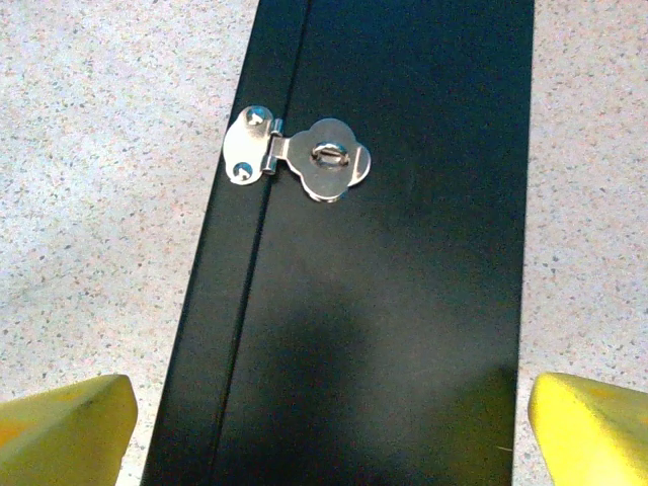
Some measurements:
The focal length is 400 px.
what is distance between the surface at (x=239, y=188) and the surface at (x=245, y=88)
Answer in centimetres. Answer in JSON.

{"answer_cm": 3.0}

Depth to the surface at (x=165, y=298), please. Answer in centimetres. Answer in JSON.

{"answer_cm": 27.3}

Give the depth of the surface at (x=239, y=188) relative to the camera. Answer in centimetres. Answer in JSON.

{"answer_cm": 10.2}

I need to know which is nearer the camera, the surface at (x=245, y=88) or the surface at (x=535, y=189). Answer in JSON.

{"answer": "surface at (x=245, y=88)"}

